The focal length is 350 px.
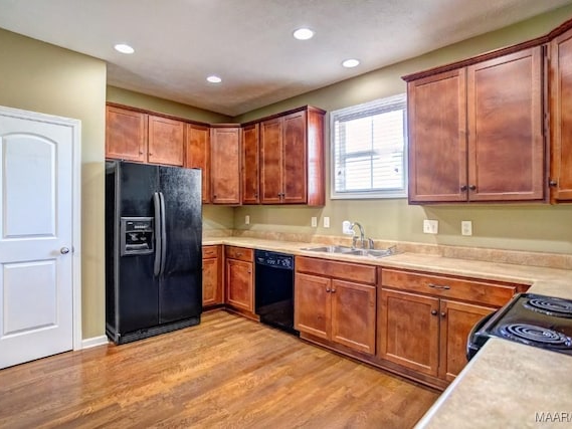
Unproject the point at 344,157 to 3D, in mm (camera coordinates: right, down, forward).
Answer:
(626, -617, 3761)

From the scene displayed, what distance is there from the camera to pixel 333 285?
3.04 meters

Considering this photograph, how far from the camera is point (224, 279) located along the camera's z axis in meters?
4.29

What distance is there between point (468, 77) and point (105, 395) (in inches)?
133

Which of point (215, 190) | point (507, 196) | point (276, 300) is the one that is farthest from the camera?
point (215, 190)

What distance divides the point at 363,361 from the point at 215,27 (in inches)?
114

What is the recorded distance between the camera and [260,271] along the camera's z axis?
150 inches

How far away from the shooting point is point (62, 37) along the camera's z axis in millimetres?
2782

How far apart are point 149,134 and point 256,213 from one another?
172cm

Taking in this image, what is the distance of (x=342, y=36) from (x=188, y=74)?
5.45 feet

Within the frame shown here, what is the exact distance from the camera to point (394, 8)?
7.94 feet

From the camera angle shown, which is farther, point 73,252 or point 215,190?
point 215,190

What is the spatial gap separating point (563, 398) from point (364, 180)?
294 centimetres

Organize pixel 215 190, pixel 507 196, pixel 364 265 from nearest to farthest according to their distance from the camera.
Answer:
pixel 507 196 → pixel 364 265 → pixel 215 190

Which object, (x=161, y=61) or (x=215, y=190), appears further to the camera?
(x=215, y=190)

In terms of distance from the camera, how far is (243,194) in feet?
14.9

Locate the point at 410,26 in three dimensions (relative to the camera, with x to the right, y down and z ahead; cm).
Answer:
(94, -142, 265)

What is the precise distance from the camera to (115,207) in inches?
127

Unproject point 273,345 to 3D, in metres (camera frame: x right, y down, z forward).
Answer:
(-0.11, 1.22, 3.23)

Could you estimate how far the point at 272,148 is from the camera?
13.5 ft

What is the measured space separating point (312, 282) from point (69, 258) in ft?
7.12

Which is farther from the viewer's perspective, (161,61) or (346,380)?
(161,61)

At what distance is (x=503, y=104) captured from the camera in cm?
239
